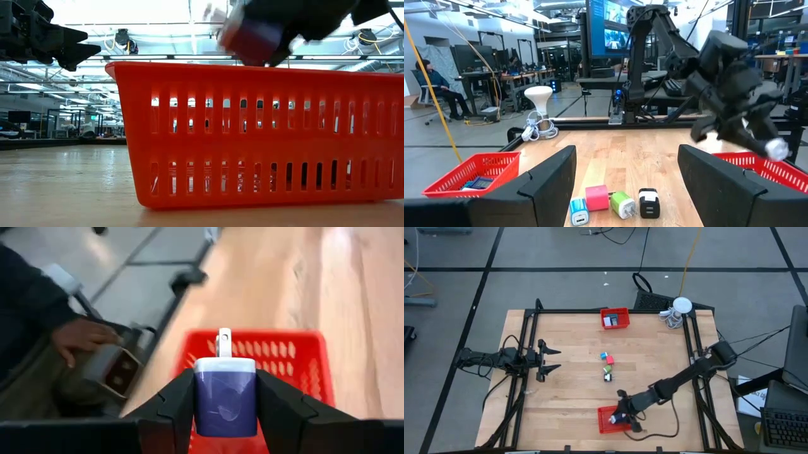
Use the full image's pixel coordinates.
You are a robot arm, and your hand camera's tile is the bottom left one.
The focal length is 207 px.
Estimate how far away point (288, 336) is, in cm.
15.6
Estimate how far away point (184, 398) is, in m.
0.074
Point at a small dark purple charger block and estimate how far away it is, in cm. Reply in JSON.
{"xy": [224, 398], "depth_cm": 8.8}
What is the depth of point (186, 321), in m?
0.271
